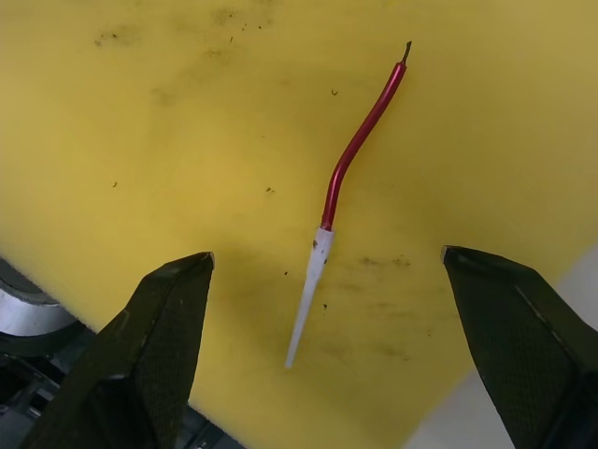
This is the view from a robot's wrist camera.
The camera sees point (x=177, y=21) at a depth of 4.2 in.
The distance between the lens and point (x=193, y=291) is 3.5 in.
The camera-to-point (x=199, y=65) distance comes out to 4.3 in.
